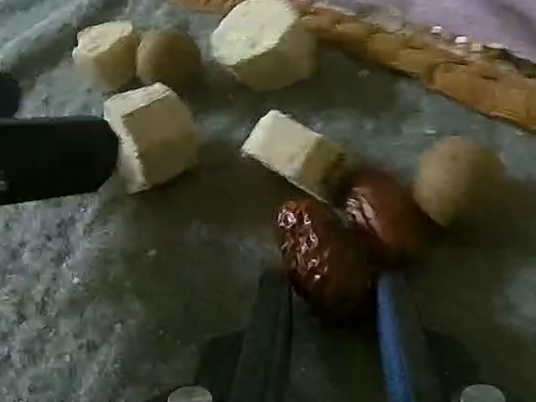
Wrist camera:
[request] How wide should I open the fingers to get around the small brown fruit at (x=458, y=174)? Give it in centimeters.
[reply] 1.8cm
[request] Please report the distance between the lens and the small brown fruit at (x=458, y=174).
[A] 7.1cm [B] 12.9cm
[reply] [B] 12.9cm
